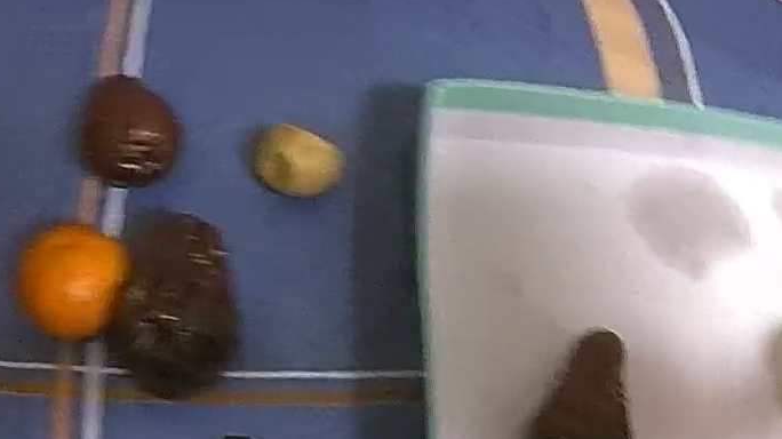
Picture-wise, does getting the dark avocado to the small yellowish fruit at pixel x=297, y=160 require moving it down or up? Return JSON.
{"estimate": "up"}
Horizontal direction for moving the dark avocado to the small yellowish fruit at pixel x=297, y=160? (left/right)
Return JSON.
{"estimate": "left"}
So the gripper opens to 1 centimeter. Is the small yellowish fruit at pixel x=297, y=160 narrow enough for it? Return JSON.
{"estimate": false}
